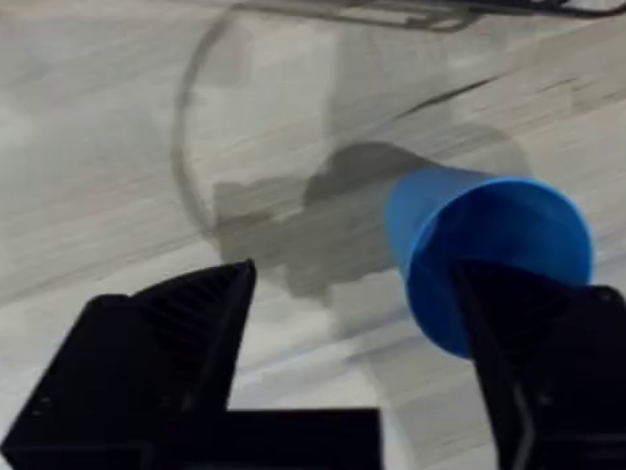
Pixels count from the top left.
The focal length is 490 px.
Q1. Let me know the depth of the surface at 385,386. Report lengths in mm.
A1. Around 313 mm

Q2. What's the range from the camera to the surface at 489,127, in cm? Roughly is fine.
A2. Around 27 cm

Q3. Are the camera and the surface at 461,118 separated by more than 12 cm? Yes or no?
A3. Yes

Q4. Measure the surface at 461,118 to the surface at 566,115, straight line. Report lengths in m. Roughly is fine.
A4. Around 0.06 m

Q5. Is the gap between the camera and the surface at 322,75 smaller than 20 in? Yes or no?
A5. Yes

